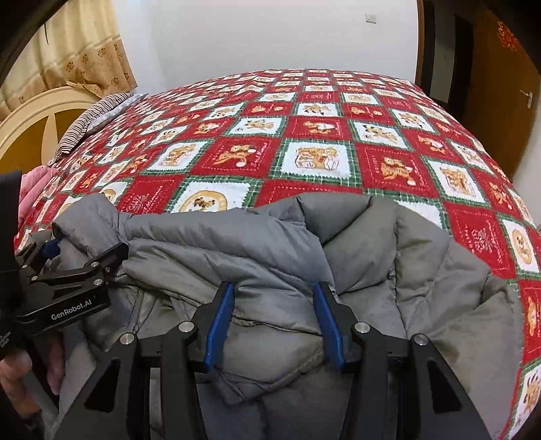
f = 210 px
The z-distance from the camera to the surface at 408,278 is 0.114 m.
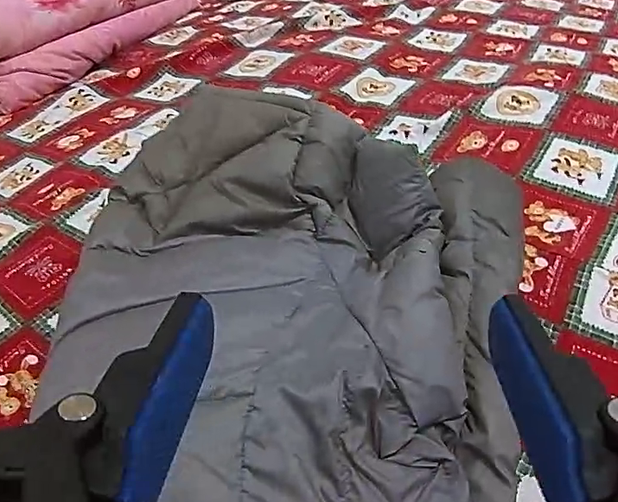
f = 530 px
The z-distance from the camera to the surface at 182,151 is 0.361 m.
